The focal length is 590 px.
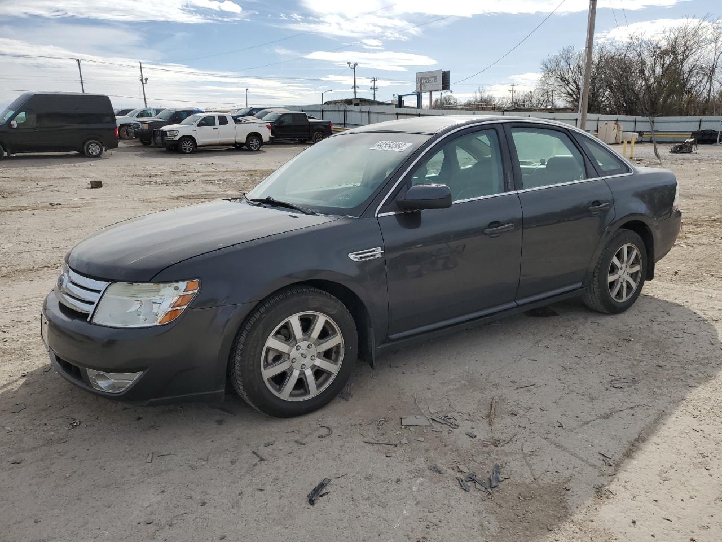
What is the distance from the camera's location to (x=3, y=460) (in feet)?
9.90

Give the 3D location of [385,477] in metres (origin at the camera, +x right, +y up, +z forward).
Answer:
(0.12, -1.01, 2.87)

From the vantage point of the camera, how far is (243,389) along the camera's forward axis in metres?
3.19

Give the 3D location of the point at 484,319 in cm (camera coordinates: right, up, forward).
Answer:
(88, -35, 416)

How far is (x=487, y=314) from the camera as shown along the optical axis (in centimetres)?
416

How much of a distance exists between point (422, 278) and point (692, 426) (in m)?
1.75

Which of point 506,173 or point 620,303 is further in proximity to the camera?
point 620,303

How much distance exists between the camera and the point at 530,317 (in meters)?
5.08

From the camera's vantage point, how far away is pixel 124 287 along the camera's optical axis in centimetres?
302

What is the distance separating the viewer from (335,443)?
10.4ft

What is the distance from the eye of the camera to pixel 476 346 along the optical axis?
4465 millimetres

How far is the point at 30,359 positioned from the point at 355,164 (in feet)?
8.82

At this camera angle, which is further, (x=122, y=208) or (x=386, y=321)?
(x=122, y=208)

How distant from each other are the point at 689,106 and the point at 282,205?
2476 inches

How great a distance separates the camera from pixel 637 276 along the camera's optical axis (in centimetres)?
512

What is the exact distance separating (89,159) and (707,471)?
2373 cm

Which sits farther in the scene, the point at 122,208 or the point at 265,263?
the point at 122,208

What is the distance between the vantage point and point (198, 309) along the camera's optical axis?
300cm

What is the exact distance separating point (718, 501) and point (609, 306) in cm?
242

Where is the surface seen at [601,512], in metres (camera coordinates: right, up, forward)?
(1.08, -1.08, 2.62)

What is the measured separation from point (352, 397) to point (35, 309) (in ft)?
10.9

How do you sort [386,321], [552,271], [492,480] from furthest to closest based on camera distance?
1. [552,271]
2. [386,321]
3. [492,480]

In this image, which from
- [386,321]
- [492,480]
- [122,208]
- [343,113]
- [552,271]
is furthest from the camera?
[343,113]
